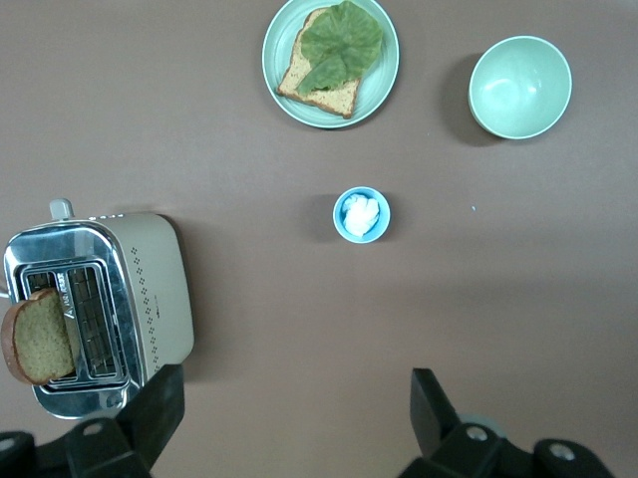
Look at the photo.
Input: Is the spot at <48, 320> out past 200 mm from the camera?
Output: Yep.
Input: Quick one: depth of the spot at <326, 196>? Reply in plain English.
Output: Its depth is about 609 mm.
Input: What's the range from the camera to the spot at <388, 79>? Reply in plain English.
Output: Around 563 mm.
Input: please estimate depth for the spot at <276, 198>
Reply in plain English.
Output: The camera is 613 mm from the spot at <276, 198>.
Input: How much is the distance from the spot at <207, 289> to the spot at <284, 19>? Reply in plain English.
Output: Estimated: 434 mm.
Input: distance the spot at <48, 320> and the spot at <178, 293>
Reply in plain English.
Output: About 170 mm, straight-line.
